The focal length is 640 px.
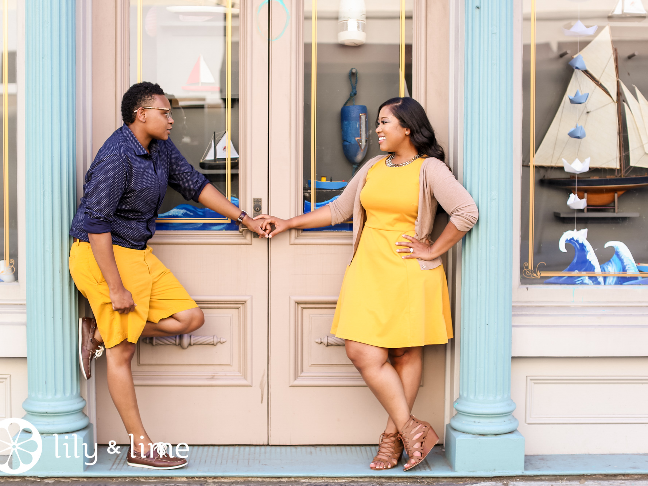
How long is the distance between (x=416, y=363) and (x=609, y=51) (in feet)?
6.65

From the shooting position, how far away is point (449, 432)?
3.33m

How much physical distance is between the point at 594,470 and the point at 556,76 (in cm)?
209

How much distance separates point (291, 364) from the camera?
3520 millimetres

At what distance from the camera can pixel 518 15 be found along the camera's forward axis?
3.46 m

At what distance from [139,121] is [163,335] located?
3.50 ft

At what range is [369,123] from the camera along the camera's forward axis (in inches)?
140

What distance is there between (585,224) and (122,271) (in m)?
2.48

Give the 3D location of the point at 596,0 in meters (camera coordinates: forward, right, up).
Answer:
(3.55, 1.51, 1.35)

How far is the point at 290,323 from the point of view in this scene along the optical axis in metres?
3.51

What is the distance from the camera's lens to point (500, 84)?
314cm

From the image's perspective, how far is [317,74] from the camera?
3526mm

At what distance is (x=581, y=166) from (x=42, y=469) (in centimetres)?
323

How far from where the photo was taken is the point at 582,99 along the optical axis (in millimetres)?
3544

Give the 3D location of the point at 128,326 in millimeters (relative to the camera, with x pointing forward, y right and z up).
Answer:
(3081, -934, -401)

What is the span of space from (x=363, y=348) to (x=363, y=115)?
129 cm

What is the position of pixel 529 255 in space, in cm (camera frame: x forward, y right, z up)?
(353, 113, -7)

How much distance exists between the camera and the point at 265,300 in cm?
351
